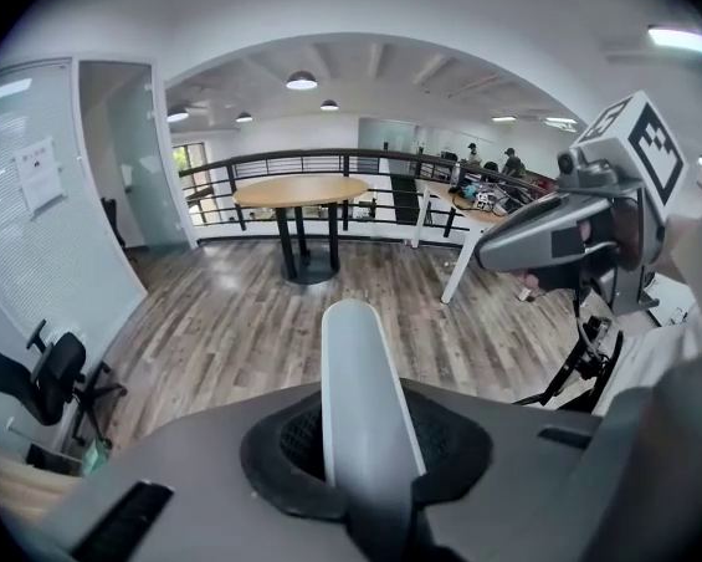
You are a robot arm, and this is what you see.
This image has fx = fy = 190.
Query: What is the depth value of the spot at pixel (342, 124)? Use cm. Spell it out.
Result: five hundred eighty-five centimetres
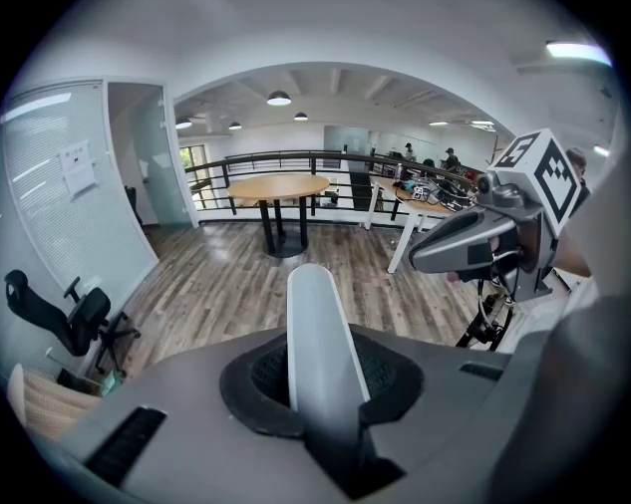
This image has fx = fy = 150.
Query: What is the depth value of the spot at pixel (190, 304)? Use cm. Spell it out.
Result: one hundred nine centimetres
